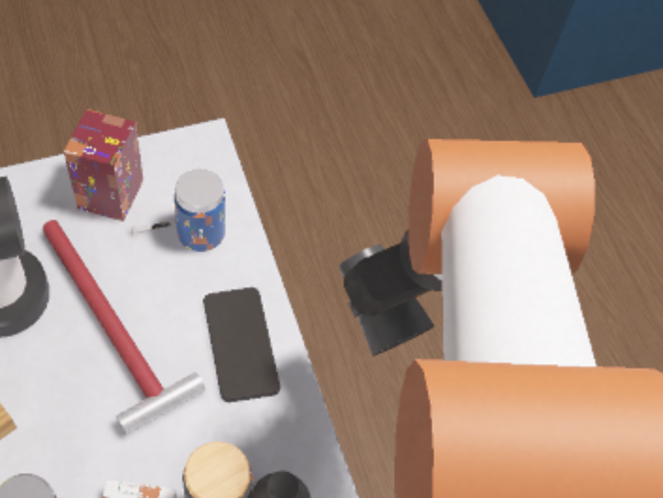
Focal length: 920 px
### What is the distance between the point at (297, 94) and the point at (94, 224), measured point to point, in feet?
The distance is about 3.7 feet.

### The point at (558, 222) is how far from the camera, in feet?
2.3 feet.

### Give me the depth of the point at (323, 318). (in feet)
It's about 6.3 feet away.

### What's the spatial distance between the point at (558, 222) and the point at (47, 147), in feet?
Roughly 5.5 feet.

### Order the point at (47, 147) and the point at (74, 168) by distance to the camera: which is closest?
The closer one is the point at (74, 168).

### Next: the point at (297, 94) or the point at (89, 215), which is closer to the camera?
Pretty sure it's the point at (89, 215).

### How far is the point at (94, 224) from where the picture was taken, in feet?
It's 4.0 feet away.

